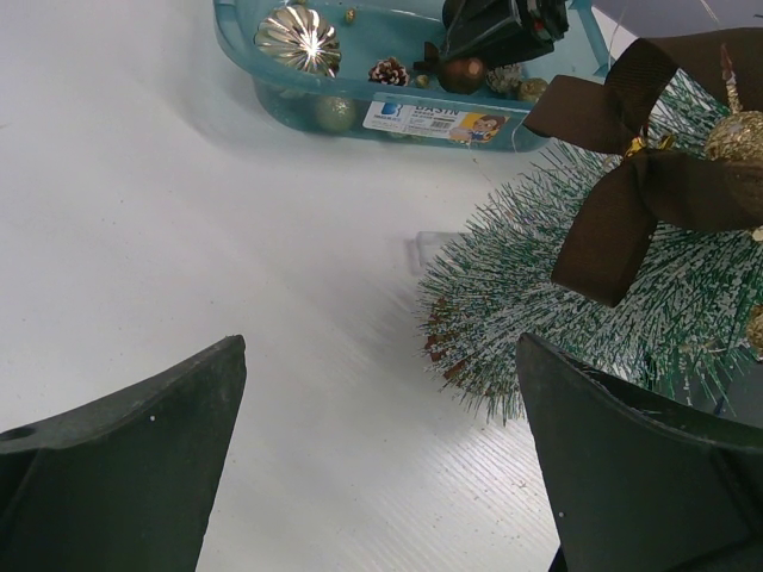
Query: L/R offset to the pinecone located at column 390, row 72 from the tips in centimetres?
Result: right 0.8
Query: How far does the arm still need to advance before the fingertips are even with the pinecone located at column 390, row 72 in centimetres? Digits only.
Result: 35.8
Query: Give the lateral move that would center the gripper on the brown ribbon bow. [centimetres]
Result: right 7.8
